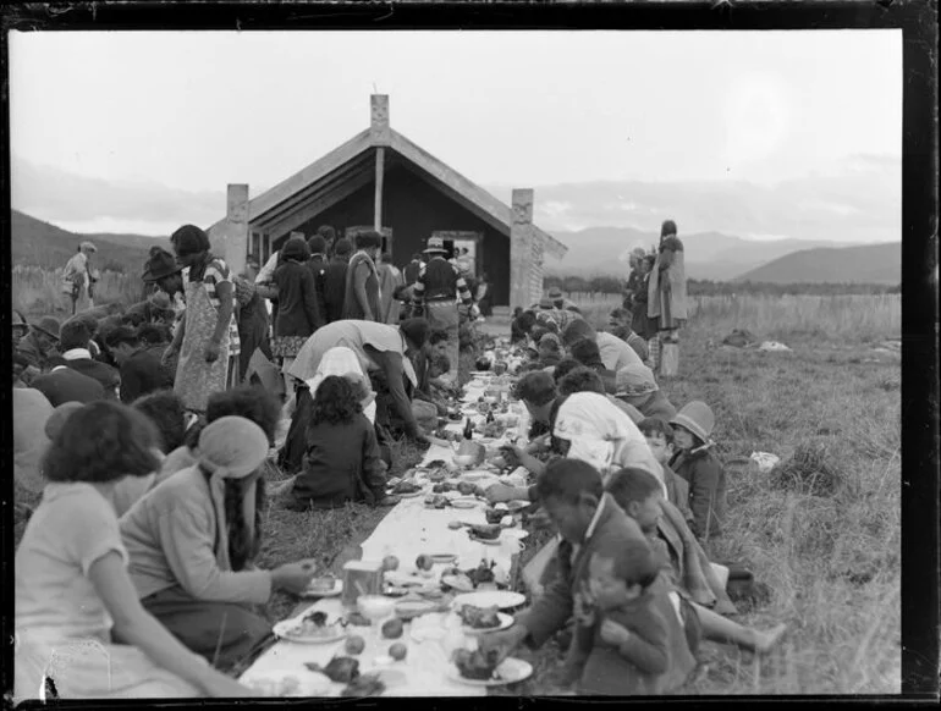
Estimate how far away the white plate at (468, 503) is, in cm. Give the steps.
Endpoints: (450, 502), (483, 502)
Physical size ≈ 20.1 cm
Size in the image = 483 - 450 = 33 px
Focal length ≈ 980 px
Distance = focal length · physical size / size in the image = 980 · 20.1 / 33 = 596.9 cm
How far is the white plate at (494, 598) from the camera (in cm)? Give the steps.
Endpoints: (453, 599), (526, 599)
Physical size ≈ 31.8 cm
Size in the image = 526 - 453 = 73 px
Distance = focal length · physical size / size in the image = 980 · 31.8 / 73 = 426.9 cm
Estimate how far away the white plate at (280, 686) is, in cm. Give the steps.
Endpoints: (244, 683), (330, 683)
Physical size ≈ 31.5 cm
Size in the image = 330 - 244 = 86 px
Distance = focal length · physical size / size in the image = 980 · 31.5 / 86 = 359.0 cm
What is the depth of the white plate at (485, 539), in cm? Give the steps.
Endpoints: (468, 537), (500, 540)
Physical size ≈ 17.2 cm
Size in the image = √((500 - 468)² + (540 - 537)²) = 32 px
Distance = focal length · physical size / size in the image = 980 · 17.2 / 32 = 526.8 cm
